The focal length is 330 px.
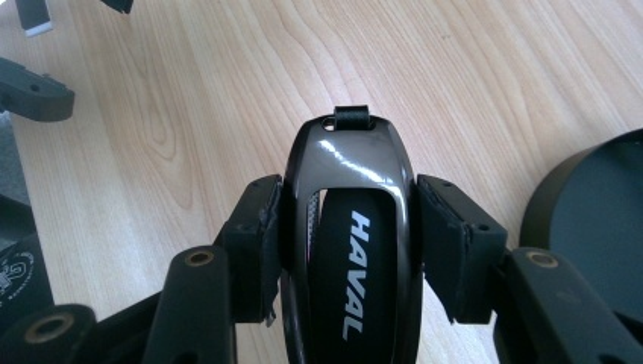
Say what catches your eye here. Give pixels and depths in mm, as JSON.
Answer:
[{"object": "glossy black key fob", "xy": [349, 228], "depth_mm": 86}]

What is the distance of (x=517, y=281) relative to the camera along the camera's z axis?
6.1cm

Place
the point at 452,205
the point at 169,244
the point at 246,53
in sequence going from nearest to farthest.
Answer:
the point at 452,205
the point at 169,244
the point at 246,53

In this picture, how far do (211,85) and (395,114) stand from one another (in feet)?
0.42

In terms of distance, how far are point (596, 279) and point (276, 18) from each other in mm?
267

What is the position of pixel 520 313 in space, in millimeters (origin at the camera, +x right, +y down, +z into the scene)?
(36, 23, 58)

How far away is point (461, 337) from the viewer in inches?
7.43

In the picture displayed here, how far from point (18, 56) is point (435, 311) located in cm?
34.3

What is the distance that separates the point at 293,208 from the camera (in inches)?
3.47

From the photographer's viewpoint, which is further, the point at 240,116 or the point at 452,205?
the point at 240,116

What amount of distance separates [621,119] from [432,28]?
0.443 ft

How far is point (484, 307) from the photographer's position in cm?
7.2

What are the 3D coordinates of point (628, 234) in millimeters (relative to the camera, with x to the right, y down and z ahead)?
(184, 31, 195)

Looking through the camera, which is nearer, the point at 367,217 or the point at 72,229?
the point at 367,217

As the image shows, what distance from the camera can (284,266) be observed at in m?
0.09

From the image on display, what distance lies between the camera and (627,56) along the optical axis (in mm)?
220

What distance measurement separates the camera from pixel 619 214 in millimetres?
198

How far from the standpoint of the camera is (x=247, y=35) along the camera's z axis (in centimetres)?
23.9
